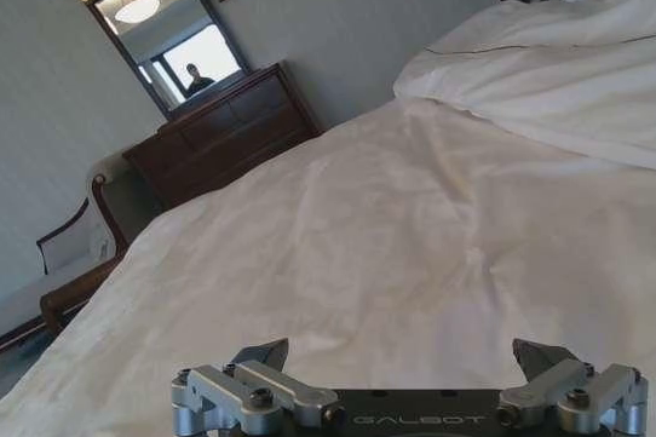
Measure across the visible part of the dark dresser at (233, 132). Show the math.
Actual span ≈ 114.1 cm
Edges: (147, 182), (297, 96)
Span in pixels = sqrt((297 - 147)^2 + (182 - 96)^2) = 173 px
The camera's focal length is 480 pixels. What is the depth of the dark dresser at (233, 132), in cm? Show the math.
Depth = focal length * actual span / span in pixels = 480 * 114.1 / 173 = 316.6 cm
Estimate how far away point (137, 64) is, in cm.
321.4
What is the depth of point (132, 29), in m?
3.139
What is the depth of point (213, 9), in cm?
315.5
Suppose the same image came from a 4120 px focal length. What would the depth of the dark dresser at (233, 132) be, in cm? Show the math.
Depth = focal length * actual span / span in pixels = 4120 * 114.1 / 173 = 2717.3 cm
